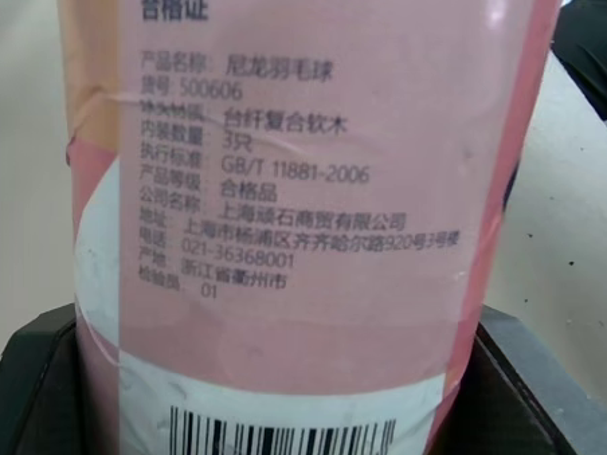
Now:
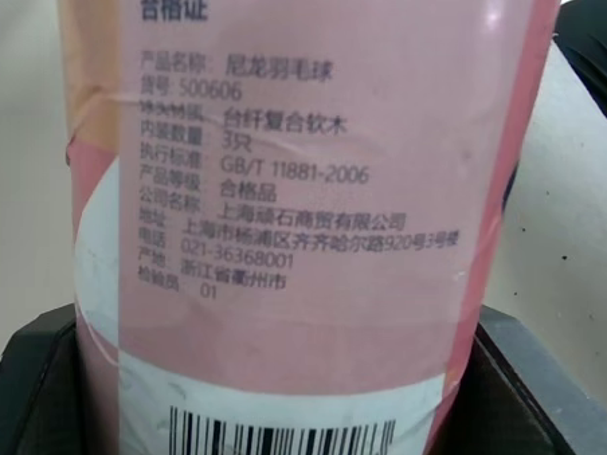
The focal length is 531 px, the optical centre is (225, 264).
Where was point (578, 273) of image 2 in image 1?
[584, 278]
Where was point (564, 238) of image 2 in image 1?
[570, 243]
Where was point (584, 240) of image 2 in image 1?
[590, 246]
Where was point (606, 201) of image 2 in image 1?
out of view
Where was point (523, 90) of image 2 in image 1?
on the gripper
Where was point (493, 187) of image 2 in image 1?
on the gripper
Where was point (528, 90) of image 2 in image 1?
on the gripper
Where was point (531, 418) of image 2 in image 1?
on the gripper
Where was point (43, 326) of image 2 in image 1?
on the gripper
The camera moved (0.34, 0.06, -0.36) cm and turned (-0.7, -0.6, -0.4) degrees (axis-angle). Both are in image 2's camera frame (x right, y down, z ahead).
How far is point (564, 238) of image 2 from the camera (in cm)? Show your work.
Same point in image 1: (570, 243)
Lens distortion: small
Without the rotation = (570, 243) rotated by (0.7, 0.6, 0.4) degrees = (578, 239)
Parallax in x = 578 - 564 = 14 px
Pixels from centre = 578 - 225 = 353 px
Depth = (focal length · move right - pixels from centre · move ahead) / parallax = (531 · 0.34 - 353 · (-0.36)) / 14 = (180.54 - (-127.08)) / 14 = 307.62 / 14 = 22.0 cm
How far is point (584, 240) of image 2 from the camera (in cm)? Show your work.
Same point in image 1: (590, 246)
Lens distortion: small
Without the rotation = (590, 246) rotated by (0.7, 0.6, 0.4) degrees = (599, 242)
Parallax in x = 599 - 584 = 15 px
Pixels from centre = 599 - 225 = 374 px
Depth = (focal length · move right - pixels from centre · move ahead) / parallax = (531 · 0.34 - 374 · (-0.36)) / 15 = (180.54 - (-134.64)) / 15 = 315.18 / 15 = 21.0 cm
